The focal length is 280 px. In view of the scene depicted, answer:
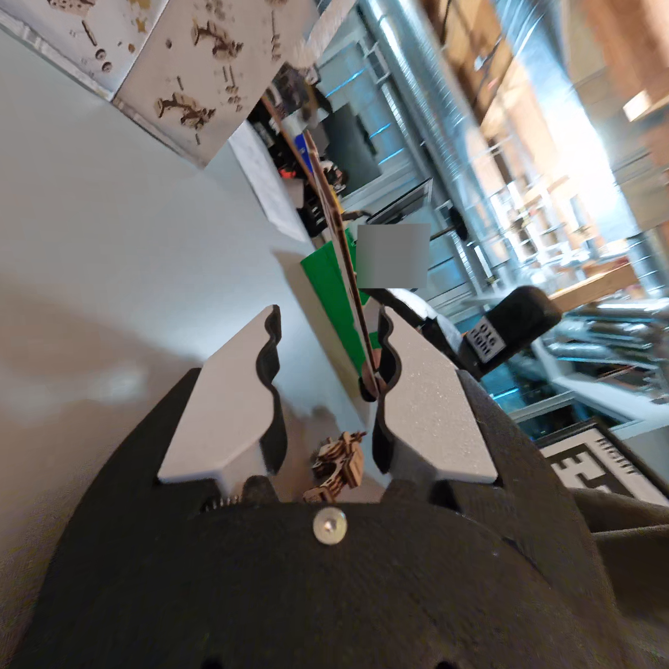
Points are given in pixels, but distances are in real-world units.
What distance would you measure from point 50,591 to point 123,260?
134 millimetres

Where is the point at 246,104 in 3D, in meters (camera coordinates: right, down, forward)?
(-0.079, -0.205, 0.251)

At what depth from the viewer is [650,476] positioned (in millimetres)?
645

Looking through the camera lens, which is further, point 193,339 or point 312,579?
point 193,339

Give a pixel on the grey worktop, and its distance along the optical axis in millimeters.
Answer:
[108,253], 132 millimeters

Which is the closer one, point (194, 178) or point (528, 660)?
point (528, 660)

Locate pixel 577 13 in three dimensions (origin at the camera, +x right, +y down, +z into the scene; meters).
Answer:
(1.647, -2.176, 1.904)

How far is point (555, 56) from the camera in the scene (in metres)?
1.990

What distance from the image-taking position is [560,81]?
2.039m

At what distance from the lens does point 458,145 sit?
14.121ft

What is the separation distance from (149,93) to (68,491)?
0.248m

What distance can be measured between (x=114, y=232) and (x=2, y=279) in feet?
0.199

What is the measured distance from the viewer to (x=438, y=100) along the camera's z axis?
4.271 meters

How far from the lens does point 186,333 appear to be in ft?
0.513

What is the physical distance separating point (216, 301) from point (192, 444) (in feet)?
0.482

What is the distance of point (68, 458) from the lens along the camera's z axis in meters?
0.085

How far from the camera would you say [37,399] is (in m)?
0.084

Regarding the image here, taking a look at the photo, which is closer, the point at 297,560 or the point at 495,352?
the point at 297,560
